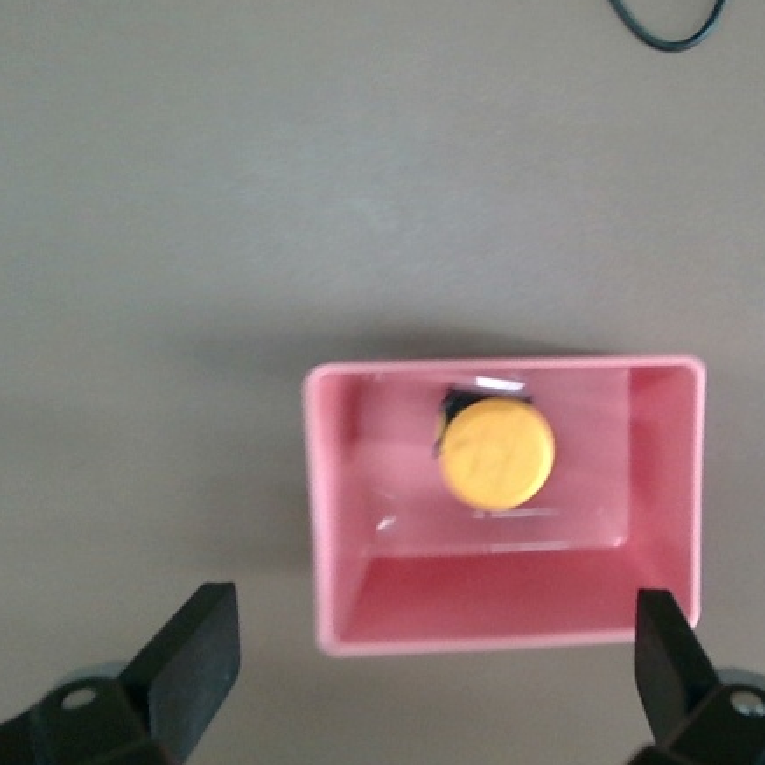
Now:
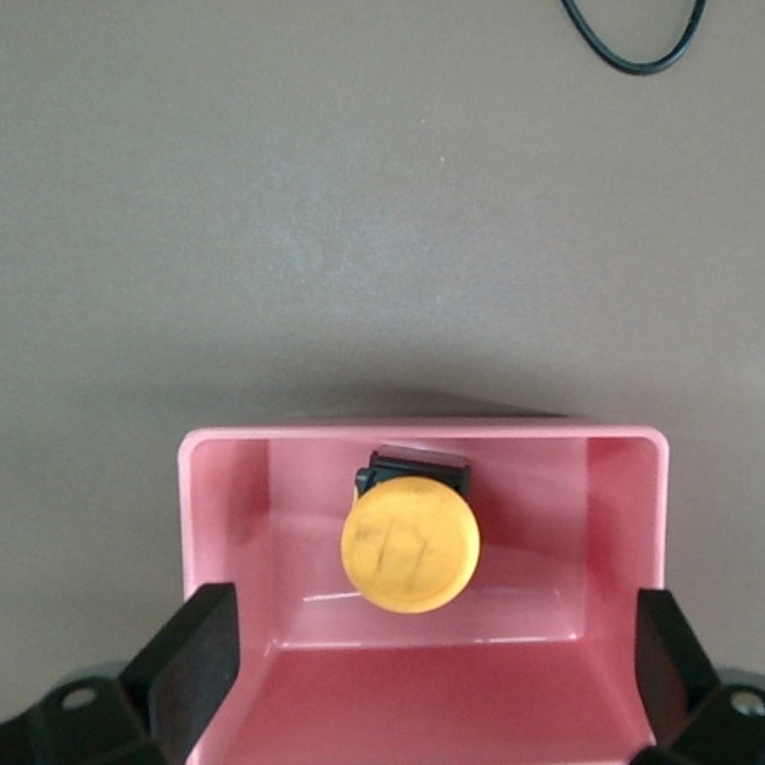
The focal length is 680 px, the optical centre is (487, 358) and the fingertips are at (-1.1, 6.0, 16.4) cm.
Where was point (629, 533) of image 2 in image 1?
[671, 445]
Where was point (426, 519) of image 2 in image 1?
[511, 432]
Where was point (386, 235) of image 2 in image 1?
[452, 200]
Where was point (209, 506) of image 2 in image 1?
[326, 429]
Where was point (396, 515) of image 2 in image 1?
[487, 429]
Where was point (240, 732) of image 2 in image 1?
[352, 617]
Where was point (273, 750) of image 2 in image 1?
[382, 627]
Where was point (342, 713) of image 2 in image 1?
[432, 600]
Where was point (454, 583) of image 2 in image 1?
[532, 484]
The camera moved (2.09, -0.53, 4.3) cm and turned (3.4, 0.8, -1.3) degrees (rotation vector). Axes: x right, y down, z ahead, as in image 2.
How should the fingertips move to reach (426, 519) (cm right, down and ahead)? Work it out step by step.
In image 1: (511, 432)
Lens distortion: small
Without the rotation = (511, 432) rotated by (-3.4, -0.8, 1.3) degrees = (499, 474)
Shift in x = 499 − 426 = 73 px
Pixels from centre = 499 − 487 = 12 px
Depth = (focal length × move right − pixels from centre × move ahead) / shift = (680 × 2.09 − 12 × 4.3) / 73 = (1421.2 − 51.6) / 73 = 1369.6 / 73 = 18.8 cm
Right of the camera = (x − centre x) × depth / focal length = (426 − 487) × 18.8 / 680 = -1.7 cm
Down from the camera = (y − centre y) × depth / focal length = (519 − 358) × 18.8 / 680 = 4.5 cm
From the fingertips = (right, down, depth) − fingertips = (-1.7, 4.5, 18.8) − (-1.1, 6.0, 16.4) = (-0.6, -1.5, 2.4) cm
Between the fingers? no
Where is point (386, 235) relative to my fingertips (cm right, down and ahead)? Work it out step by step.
In image 1: (452, 200)
Lens distortion: small
Without the rotation = (452, 200) rotated by (-3.4, -0.8, 1.3) degrees = (446, 241)
Shift in x = 446 − 386 = 60 px
Pixels from centre = 446 − 487 = -41 px
Depth = (focal length × move right − pixels from centre × move ahead) / shift = (680 × 2.09 − (-41) × 4.3) / 60 = (1421.2 − (-176.3)) / 60 = 1597.5 / 60 = 26.6 cm
Right of the camera = (x − centre x) × depth / focal length = (386 − 487) × 26.6 / 680 = -4.0 cm
Down from the camera = (y − centre y) × depth / focal length = (235 − 358) × 26.6 / 680 = -4.8 cm
From the fingertips = (right, down, depth) − fingertips = (-4.0, -4.8, 26.6) − (-1.1, 6.0, 16.4) = (-2.9, -10.8, 10.2) cm
Between the fingers? no
